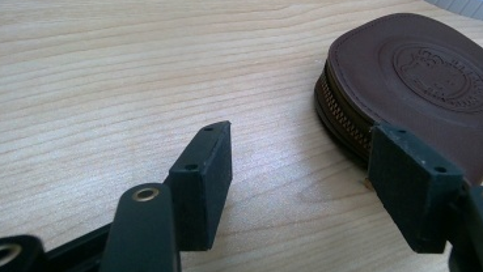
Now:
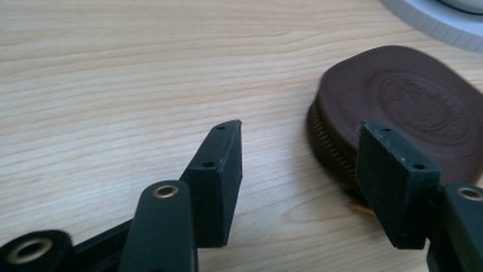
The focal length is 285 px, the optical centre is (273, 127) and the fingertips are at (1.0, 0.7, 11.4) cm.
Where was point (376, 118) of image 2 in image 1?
[391, 87]
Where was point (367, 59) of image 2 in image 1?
[377, 27]
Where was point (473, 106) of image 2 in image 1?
out of view
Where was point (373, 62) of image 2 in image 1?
[383, 31]
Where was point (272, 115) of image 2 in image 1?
[278, 92]
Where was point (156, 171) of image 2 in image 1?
[158, 156]
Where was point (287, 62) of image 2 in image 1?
[290, 36]
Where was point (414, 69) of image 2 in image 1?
[426, 37]
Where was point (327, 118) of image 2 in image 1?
[339, 90]
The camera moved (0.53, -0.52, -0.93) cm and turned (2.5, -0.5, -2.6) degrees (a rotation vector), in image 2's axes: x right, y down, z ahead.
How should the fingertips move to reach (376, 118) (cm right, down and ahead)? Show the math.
Same point in image 1: (391, 87)
Lens distortion: small
With the camera's turn undone = (391, 87) rotated by (-2.5, 0.5, 2.6) degrees = (395, 105)
Disparity in x = 395 - 376 = 19 px
Pixels from centre = 395 - 273 = 122 px
Depth = (focal length × move right - pixels from centre × move ahead) / disparity = (285 × 0.53 - 122 × (-0.93)) / 19 = (151.05 - (-113.46)) / 19 = 264.51 / 19 = 13.9 cm
Right of the camera = (x - centre x) × depth / focal length = (376 - 273) × 13.9 / 285 = 5.0 cm
Down from the camera = (y - centre y) × depth / focal length = (118 - 127) × 13.9 / 285 = -0.4 cm
Offset = (right, down, depth) - fingertips = (5.0, -0.4, 13.9) - (1.0, 0.7, 11.4) = (4.0, -1.1, 2.5) cm
Between the fingers? no
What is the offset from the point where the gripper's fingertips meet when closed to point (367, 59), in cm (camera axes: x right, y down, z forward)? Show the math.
Same point in image 1: (377, 27)
Lens distortion: small, but the shift is too small to rely on once the turn is undone
Estimated depth ≈ 16.1 cm
Right of the camera = (x - centre x) × depth / focal length = (367 - 273) × 16.1 / 285 = 5.3 cm
Down from the camera = (y - centre y) × depth / focal length = (59 - 127) × 16.1 / 285 = -3.8 cm
Offset = (right, down, depth) - fingertips = (5.3, -3.8, 16.1) - (1.0, 0.7, 11.4) = (4.3, -4.5, 4.7) cm
Between the fingers? no
